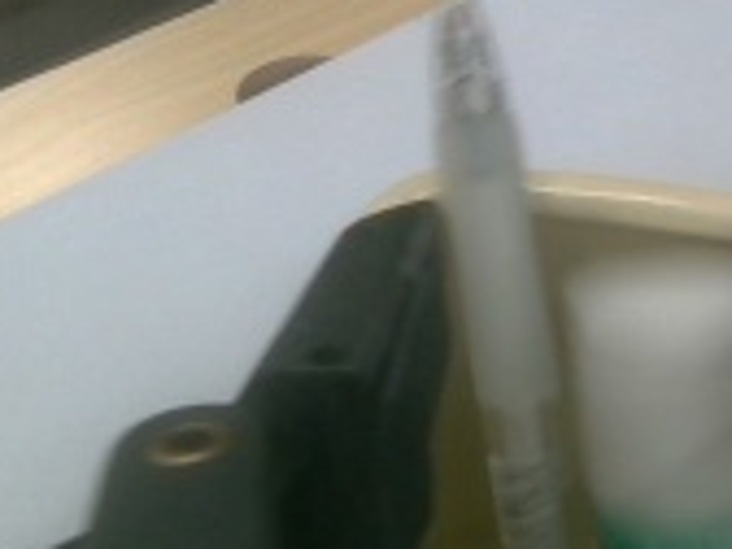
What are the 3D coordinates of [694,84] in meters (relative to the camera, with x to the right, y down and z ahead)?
(0.121, -0.070, 0.332)

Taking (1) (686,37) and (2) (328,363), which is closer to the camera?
(2) (328,363)

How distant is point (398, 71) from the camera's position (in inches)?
13.86

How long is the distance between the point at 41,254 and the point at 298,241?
7.3cm

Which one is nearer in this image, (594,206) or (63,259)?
(594,206)

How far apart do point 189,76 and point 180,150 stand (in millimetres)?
86

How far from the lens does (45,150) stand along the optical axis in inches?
14.55

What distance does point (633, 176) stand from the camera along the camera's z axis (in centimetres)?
29.6

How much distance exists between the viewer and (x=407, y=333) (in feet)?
0.27

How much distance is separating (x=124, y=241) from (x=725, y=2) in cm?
25.5

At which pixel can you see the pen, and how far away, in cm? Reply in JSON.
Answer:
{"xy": [503, 328], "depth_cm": 9.8}

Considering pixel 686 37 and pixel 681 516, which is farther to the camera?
pixel 686 37

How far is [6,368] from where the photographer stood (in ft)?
0.86

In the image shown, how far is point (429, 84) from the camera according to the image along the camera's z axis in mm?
344

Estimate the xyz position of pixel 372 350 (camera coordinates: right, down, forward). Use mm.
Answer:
(1, 6, 77)

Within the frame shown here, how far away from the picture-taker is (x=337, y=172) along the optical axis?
1.022 feet

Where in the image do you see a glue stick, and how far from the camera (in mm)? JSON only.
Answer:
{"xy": [686, 498], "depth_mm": 98}

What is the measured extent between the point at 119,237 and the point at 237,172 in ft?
0.14

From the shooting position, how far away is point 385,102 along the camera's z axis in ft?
1.11
